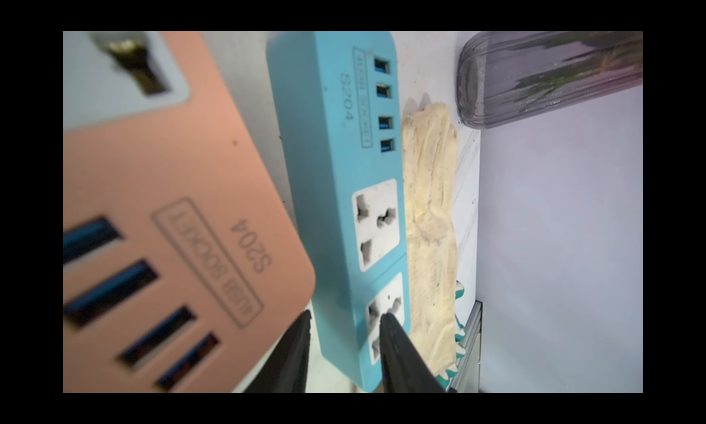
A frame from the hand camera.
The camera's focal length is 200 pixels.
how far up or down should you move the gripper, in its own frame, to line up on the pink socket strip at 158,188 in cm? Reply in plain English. In the end effector frame, the vertical misalignment between the approach axis and the pink socket strip at 158,188 is 7.3 cm up.
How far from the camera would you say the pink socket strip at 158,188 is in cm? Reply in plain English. Along the camera's viewing axis, the pink socket strip at 158,188 is 4.1 cm out.
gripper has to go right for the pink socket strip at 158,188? No
